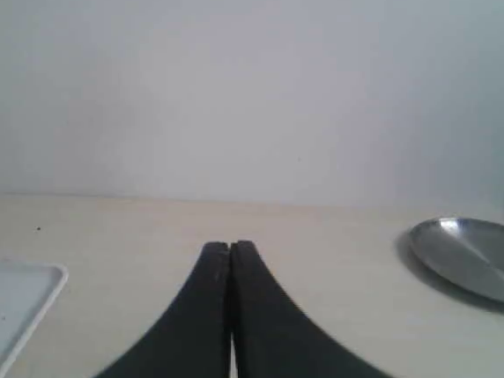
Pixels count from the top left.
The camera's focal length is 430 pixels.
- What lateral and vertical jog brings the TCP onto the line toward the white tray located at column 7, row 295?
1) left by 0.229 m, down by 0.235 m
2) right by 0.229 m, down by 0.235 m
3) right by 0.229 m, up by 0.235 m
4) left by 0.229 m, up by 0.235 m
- 1
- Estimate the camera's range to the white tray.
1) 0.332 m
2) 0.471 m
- 2
